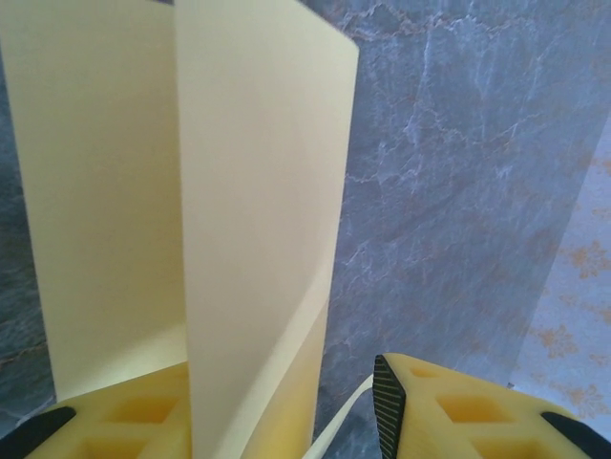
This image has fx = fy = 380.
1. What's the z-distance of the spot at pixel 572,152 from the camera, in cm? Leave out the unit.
40.6
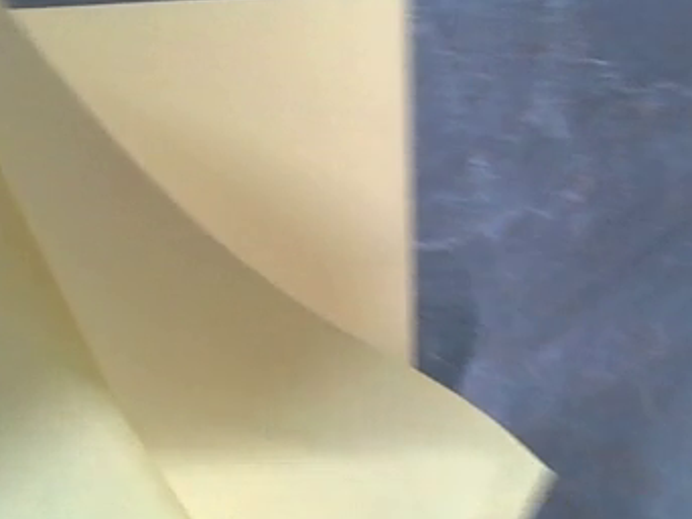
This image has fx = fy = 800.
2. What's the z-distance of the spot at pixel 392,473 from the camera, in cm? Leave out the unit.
14.8
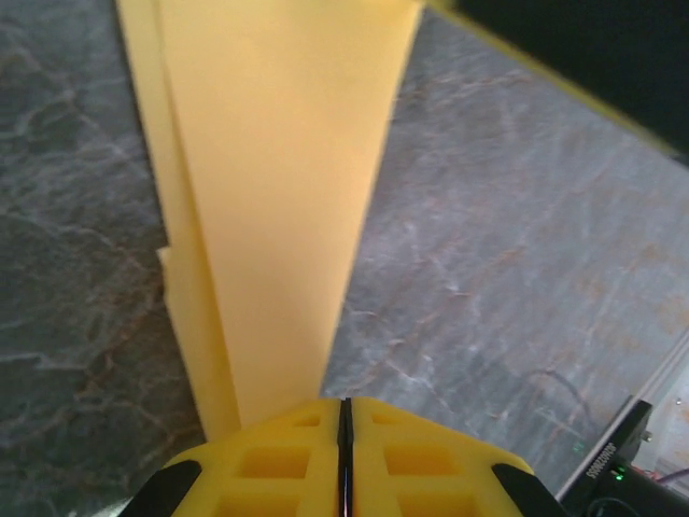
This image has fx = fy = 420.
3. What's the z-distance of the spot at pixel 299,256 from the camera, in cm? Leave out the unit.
8.2
